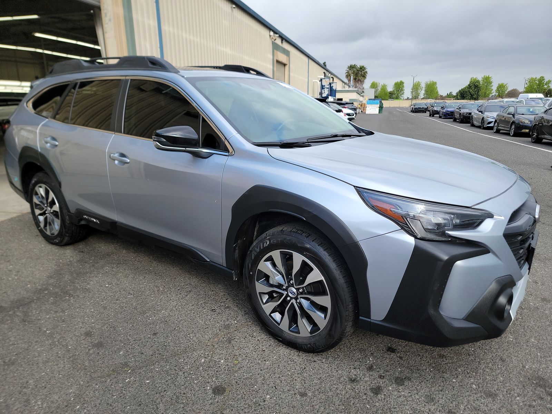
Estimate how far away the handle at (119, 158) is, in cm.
272.5
